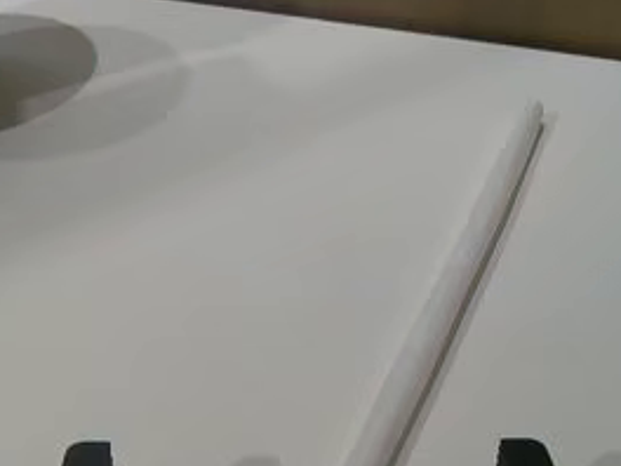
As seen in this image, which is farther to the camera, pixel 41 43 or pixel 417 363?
pixel 41 43

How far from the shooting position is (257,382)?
0.216m

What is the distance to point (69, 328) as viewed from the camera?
225mm

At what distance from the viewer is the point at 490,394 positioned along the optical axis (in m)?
0.212

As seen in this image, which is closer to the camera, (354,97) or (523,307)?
(523,307)

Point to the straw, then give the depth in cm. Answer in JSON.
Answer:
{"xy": [431, 318], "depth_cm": 23.2}

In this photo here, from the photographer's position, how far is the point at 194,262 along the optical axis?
0.806 feet

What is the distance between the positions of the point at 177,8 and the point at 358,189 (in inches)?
5.96

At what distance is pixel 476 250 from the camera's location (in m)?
0.254

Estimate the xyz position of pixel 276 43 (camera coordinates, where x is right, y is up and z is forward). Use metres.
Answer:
(-0.014, 0.073, 0.359)

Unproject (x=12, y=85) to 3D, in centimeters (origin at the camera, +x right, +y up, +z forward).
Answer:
(-10.9, 5.4, 33.3)

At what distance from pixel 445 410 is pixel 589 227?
0.278 feet

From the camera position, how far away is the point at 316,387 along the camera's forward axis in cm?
21.6

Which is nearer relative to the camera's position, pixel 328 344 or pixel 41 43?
pixel 328 344

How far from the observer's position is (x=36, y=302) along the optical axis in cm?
23.3

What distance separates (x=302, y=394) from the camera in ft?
0.699

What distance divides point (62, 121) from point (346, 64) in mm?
106

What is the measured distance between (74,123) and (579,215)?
0.166 metres
